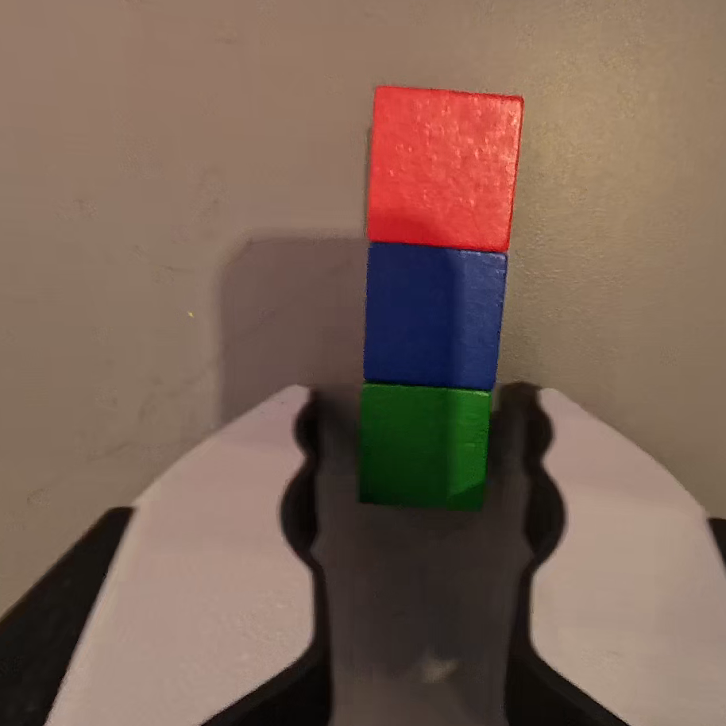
Q: How far from the spot at pixel 457,82 is the spot at pixel 67,35? (Unit: mm) Tell me briefly.
A: Roughly 78 mm in a straight line.
Q: distance camera the spot at pixel 16,553
(Unit: mm) Tell me briefly.
A: 168 mm from the camera.
Q: Estimate the camera's range to the spot at pixel 67,35. (Unit: mm) Tell me briefly.
A: 144 mm or so.
Q: What's farther from the viewpoint: the spot at pixel 711,164 or the spot at pixel 532,686? Tell me briefly.
A: the spot at pixel 711,164
Q: distance from camera to the spot at pixel 13,22? (Unit: mm) Tell me briefly.
A: Maybe 145 mm.
Q: Can you tell how far the spot at pixel 324,515 is from the camera? (Unit: mm) Tell me briefly.
A: The depth is 155 mm.
Q: So how far is the spot at pixel 324,515 from the spot at pixel 532,686? (Unit: mm) Tell me briefly.
A: roughly 94 mm
Q: Distance of the spot at pixel 457,82 from the lens? (Unit: mm) Tell me briefly.
A: The camera is 135 mm from the spot at pixel 457,82.
